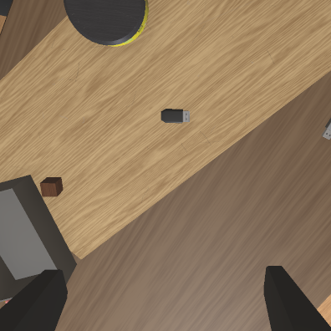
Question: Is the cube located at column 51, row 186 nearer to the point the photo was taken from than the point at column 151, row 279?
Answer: yes

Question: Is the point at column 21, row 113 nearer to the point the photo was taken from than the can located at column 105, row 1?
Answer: no

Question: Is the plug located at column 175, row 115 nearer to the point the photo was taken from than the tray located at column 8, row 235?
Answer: yes

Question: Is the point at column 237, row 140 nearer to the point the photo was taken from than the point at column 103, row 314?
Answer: yes

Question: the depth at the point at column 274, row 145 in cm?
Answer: 38.3

